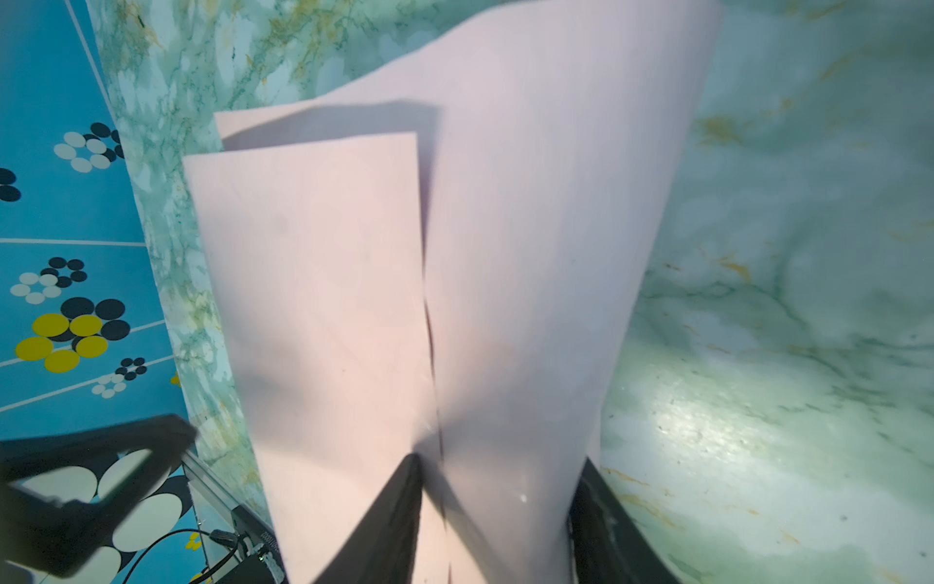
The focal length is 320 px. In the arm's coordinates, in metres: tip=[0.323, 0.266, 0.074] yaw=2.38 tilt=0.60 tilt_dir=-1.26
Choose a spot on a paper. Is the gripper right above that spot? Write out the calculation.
Paper: pixel (306, 211)
Going straight down, the gripper lands at: (491, 469)
Error right in the image ≈ -0.046 m
Error up in the image ≈ 0.069 m
Image right, in the arm's axes = (cos(yaw), sin(yaw)) = (cos(2.38), sin(2.38)) = (-0.724, 0.690)
Image up, in the arm's axes = (-sin(yaw), cos(yaw)) = (-0.690, -0.724)
Move = error right × image right + error up × image up = -0.046 × (-0.724, 0.690) + 0.069 × (-0.690, -0.724) = (-0.014, -0.082) m
Target = tip + move = (0.323, 0.266) + (-0.014, -0.082) = (0.309, 0.184) m
Length of the move = √((-0.014)² + (-0.082)²) = 0.083 m
Lined up (within 0.02 m)? 0.083 ≥ 0.02, so no
